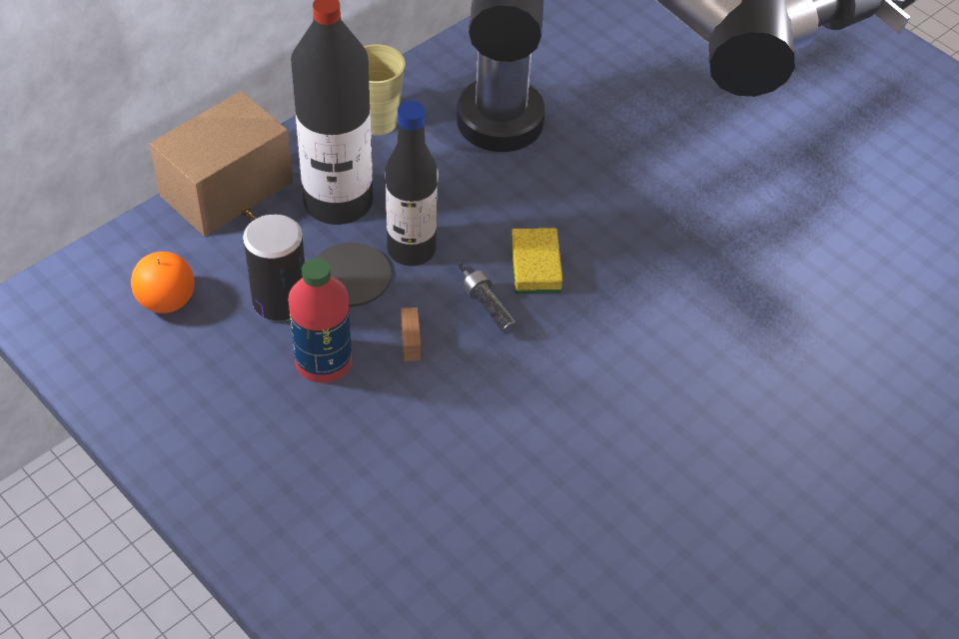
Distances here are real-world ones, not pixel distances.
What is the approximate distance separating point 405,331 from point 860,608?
1.913 ft

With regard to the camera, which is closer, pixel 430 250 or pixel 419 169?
pixel 419 169

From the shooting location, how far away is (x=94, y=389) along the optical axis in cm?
164.1

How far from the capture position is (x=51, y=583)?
7.998 feet

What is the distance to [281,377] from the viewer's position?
1.661 meters

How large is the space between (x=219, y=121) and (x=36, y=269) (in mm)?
284

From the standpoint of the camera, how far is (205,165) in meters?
1.736

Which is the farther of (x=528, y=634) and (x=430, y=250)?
(x=430, y=250)

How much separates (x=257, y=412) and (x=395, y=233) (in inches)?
10.89

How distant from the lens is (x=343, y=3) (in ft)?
7.925

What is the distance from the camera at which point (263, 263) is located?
1626mm

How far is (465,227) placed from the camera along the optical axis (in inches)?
71.44

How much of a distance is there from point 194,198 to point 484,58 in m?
0.400

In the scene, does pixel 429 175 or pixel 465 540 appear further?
pixel 429 175

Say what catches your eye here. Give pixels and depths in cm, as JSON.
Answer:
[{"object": "can", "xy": [273, 264], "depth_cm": 162.5}, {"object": "coaster", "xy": [359, 271], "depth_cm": 175.9}]

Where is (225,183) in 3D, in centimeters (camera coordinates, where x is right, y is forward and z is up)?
(-30.7, 175.4, 16.5)

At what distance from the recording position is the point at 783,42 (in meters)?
1.477

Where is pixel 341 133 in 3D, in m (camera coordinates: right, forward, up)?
(-0.161, 1.689, 0.217)
